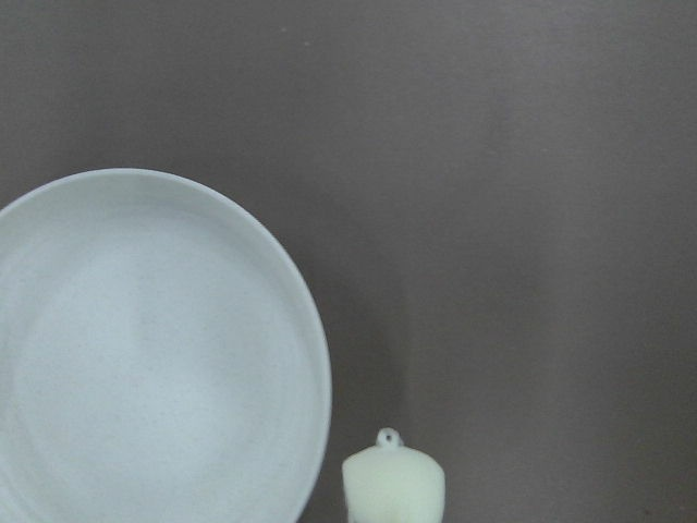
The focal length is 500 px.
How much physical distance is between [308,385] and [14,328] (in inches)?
5.74

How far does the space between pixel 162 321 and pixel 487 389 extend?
0.158 meters

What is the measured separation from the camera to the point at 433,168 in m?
0.247

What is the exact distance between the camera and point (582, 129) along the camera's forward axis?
0.798 ft

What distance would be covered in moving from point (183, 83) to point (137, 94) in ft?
0.083

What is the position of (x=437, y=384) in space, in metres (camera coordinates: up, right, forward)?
(-0.058, 0.041, 0.237)

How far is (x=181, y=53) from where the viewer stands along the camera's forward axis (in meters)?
0.264

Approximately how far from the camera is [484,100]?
0.816 ft

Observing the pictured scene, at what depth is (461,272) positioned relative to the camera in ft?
0.791

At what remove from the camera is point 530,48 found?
0.249m

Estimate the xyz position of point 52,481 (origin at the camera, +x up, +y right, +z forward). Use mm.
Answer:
(-106, -142, 239)

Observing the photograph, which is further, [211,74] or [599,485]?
[211,74]

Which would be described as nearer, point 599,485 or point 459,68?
point 599,485

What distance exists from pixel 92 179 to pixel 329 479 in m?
0.178

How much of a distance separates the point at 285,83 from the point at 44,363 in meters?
0.184

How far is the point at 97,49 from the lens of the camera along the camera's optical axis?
269 mm

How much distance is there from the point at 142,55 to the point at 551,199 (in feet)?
0.731

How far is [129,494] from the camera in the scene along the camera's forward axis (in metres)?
0.240

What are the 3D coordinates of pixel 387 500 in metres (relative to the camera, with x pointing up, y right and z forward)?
(-0.073, 0.011, 0.153)

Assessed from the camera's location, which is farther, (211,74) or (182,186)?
(211,74)

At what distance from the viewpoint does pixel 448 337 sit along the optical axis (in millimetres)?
238
